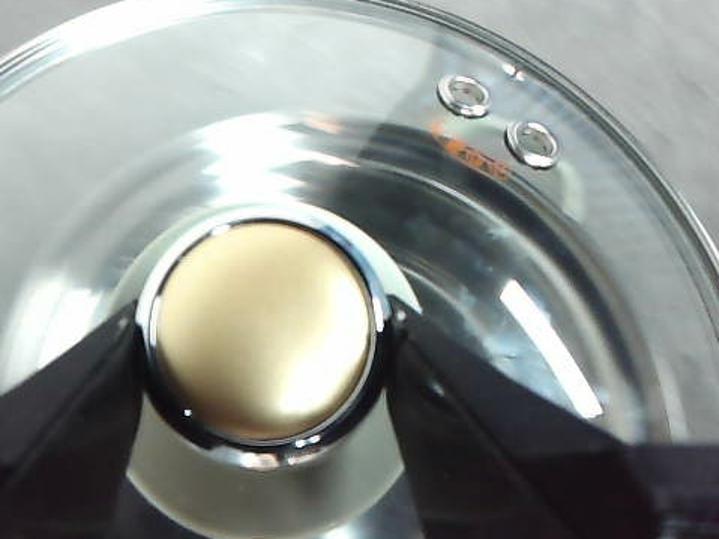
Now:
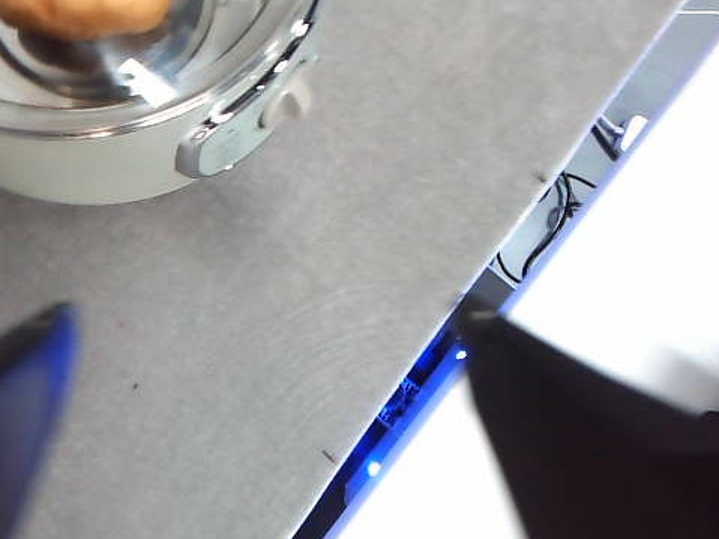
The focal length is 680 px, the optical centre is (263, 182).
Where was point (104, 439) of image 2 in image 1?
out of view
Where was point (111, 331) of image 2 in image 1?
out of view
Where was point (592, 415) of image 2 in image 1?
on the gripper
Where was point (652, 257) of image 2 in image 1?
out of view
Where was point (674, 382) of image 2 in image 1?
out of view
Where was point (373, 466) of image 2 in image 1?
out of view
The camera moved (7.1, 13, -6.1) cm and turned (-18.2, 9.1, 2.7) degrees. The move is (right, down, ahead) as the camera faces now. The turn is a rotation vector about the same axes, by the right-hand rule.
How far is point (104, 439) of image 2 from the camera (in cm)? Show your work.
Same point in image 1: out of view, so can't triangulate
Estimated depth ≈ 38.6 cm
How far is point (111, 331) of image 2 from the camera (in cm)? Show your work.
Same point in image 1: out of view, so can't triangulate
Estimated depth ≈ 40.1 cm
